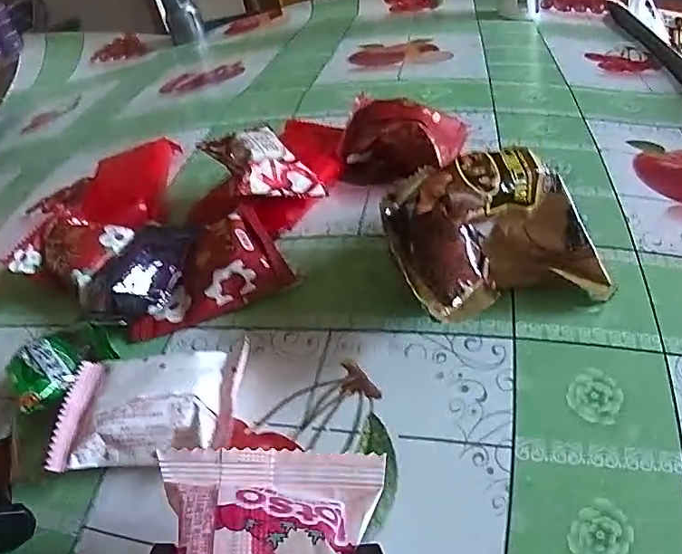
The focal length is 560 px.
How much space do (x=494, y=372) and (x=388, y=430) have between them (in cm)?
4.3

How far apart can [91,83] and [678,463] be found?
0.702 m

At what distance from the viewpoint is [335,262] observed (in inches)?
9.57

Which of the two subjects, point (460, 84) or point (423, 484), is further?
point (460, 84)

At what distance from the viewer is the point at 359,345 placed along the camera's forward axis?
20.2 centimetres

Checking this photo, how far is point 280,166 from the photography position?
0.849 feet

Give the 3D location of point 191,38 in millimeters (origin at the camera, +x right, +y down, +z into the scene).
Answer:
(-178, -320, 666)

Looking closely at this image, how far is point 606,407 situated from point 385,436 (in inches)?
2.93

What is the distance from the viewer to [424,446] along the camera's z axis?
0.165 metres

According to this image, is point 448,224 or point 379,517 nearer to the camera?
point 379,517

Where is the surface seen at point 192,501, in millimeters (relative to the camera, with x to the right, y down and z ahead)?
(-32, 49, 112)

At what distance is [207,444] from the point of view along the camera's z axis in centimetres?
16.1

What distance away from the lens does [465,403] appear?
0.175m

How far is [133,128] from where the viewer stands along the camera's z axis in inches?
17.25

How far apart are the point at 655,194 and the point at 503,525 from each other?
20.0 centimetres

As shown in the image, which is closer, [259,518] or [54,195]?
[259,518]

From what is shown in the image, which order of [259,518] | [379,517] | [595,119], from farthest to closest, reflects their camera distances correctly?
[595,119] > [379,517] > [259,518]

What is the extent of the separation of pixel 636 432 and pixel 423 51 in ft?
1.304

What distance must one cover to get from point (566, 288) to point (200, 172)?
0.225m

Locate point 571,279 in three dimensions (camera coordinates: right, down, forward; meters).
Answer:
(0.084, -0.003, 0.194)

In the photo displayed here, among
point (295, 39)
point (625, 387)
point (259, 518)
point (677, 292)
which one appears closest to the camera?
point (259, 518)

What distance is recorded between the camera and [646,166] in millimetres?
277

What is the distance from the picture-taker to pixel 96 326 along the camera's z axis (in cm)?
21.5
